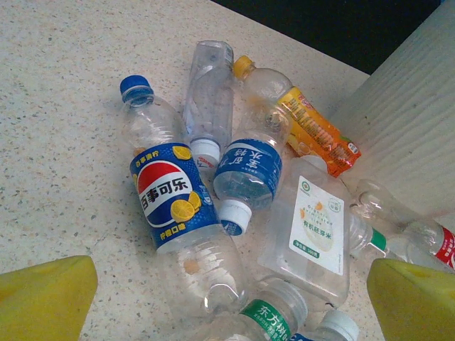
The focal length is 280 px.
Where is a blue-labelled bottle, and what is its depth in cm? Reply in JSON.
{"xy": [201, 269], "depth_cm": 19.8}
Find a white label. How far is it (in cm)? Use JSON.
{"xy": [318, 220], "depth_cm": 27.2}
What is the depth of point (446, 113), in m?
0.279
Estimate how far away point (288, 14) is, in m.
0.538
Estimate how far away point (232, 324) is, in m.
0.194
